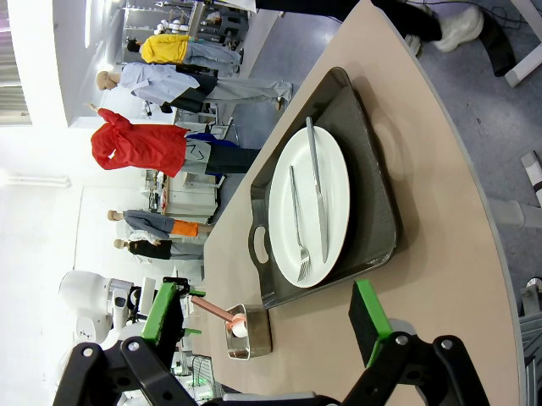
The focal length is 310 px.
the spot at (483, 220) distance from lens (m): 0.23
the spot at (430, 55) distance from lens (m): 1.16
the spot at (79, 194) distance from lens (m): 5.04
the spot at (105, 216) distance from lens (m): 5.22
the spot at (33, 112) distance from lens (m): 3.30
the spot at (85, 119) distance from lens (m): 3.99
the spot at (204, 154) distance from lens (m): 2.55
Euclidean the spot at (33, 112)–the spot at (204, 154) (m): 3.07
